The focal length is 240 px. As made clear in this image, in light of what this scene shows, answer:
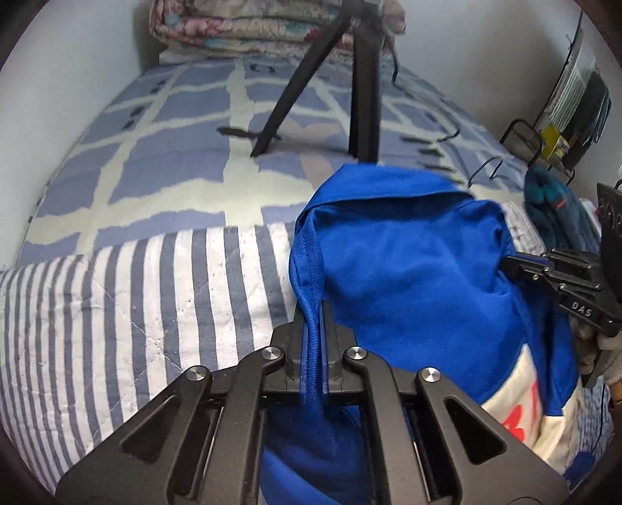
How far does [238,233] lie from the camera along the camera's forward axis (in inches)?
6.32

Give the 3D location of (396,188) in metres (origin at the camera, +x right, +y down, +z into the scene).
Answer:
(0.056, -0.037, 0.147)

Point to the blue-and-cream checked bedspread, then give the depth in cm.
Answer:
(175, 163), 19.4 cm

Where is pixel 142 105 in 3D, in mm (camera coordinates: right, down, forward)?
(-273, -225, 262)

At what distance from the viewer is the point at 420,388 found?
59 mm

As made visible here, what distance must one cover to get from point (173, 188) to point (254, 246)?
0.095 meters

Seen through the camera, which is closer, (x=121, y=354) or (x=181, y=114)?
(x=121, y=354)

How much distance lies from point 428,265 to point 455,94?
1723 mm

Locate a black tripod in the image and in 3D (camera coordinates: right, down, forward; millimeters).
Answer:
[361,89], at (39, -123, 157)

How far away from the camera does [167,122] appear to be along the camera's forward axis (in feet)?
0.777

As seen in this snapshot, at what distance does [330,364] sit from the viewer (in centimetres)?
7.3

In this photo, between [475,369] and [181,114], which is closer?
[475,369]

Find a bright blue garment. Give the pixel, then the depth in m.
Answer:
(408, 272), 0.128 m

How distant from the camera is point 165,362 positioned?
104mm

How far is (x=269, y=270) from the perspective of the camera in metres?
0.150

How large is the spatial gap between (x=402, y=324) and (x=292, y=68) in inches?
21.66

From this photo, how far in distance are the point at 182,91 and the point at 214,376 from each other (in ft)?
1.400

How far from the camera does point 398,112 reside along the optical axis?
0.384 m

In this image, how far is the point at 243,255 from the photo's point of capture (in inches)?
5.98
